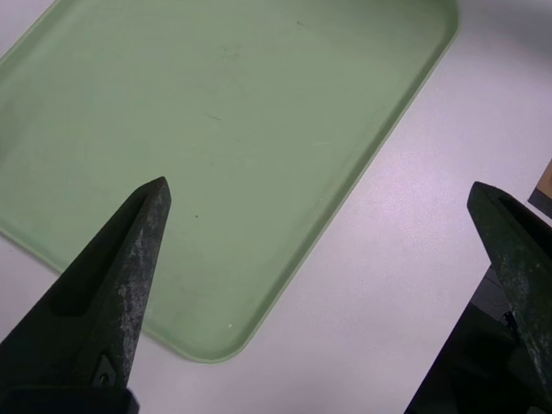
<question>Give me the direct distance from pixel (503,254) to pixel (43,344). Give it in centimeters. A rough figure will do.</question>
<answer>Looks like 11cm.</answer>
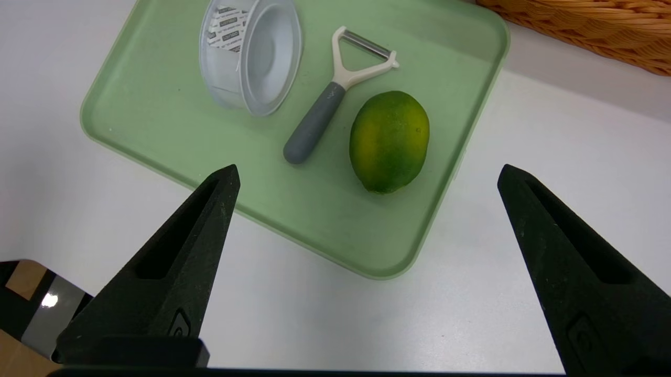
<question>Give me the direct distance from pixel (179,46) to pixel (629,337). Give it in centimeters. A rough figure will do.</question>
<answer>Looks like 42cm.</answer>
